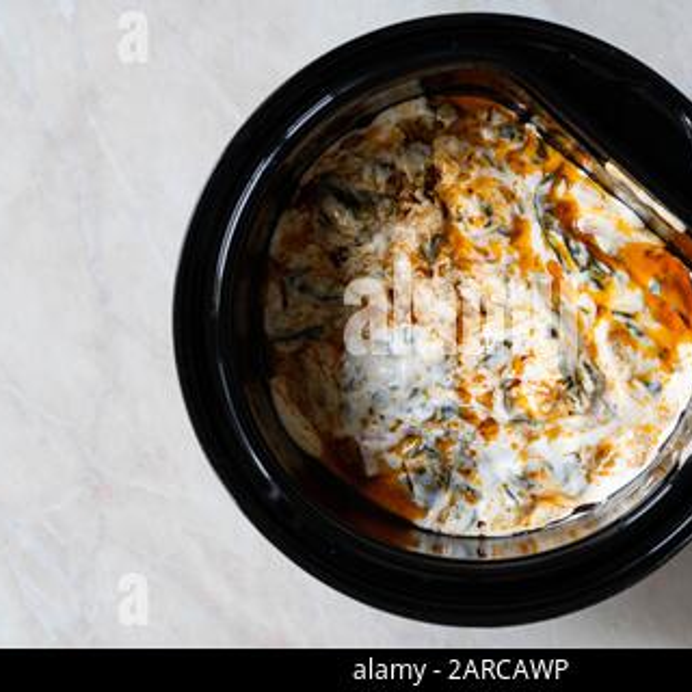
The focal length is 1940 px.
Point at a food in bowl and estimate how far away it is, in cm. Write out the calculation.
Pixel: (472, 321)
Edges: (308, 169), (641, 472)
Size in the image = sqrt((641 - 308)^2 + (472 - 169)^2) = 450 px
Real size ≈ 10.0 cm
Depth = focal length * real size / size in the image = 1940 * 10.0 / 450 = 43.1 cm
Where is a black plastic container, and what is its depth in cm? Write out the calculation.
Pixel: (606, 145)
Edges: (347, 591), (610, 46)
Size in the image = sqrt((610 - 347)^2 + (591 - 46)^2) = 605 px
Real size ≈ 12.7 cm
Depth = focal length * real size / size in the image = 1940 * 12.7 / 605 = 40.7 cm
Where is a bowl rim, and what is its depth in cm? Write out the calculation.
Pixel: (390, 563)
Edges: (221, 156), (610, 593)
Size in the image = sqrt((610 - 221)^2 + (593 - 156)^2) = 585 px
Real size ≈ 12.2 cm
Depth = focal length * real size / size in the image = 1940 * 12.2 / 585 = 40.5 cm
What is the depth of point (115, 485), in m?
0.461
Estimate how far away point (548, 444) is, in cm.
43.0
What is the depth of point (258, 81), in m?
0.459
